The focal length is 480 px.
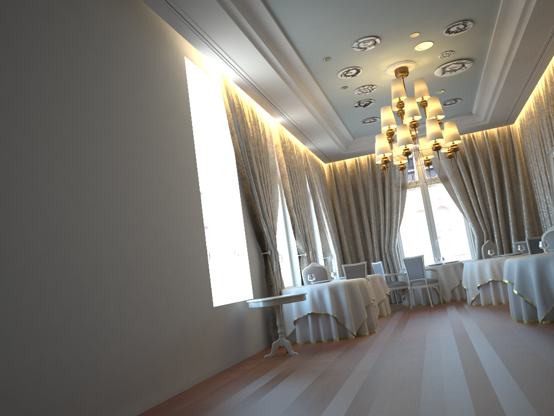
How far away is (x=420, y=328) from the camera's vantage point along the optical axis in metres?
7.05

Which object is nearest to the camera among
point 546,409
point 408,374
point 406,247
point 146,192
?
point 546,409

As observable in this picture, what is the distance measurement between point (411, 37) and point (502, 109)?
15.0 feet

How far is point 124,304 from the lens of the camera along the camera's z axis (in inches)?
166

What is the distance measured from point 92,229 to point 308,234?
21.7ft

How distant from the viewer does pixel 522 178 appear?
39.2ft

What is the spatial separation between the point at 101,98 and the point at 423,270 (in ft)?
25.9

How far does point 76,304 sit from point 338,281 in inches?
173

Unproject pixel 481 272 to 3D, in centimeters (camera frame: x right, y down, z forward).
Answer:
(386, 122, 907)

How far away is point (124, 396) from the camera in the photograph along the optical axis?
400cm

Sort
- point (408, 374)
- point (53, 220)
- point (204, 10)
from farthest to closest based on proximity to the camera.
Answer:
point (204, 10), point (408, 374), point (53, 220)

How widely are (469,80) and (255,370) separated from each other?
7153 mm

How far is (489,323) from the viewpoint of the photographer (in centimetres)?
661

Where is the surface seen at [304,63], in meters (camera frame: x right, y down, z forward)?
(0.45, -2.31, 7.67)

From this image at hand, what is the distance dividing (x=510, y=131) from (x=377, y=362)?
9.53 m

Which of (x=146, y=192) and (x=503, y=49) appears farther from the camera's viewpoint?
(x=503, y=49)

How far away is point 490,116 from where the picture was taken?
11234 millimetres

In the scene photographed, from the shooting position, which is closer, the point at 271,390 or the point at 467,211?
the point at 271,390

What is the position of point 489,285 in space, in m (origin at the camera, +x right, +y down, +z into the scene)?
(4.01, 1.46, 9.03)

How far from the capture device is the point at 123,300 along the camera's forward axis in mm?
4219

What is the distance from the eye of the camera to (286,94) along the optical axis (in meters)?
8.16

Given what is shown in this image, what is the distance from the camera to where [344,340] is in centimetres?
692

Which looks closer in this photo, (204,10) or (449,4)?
(204,10)
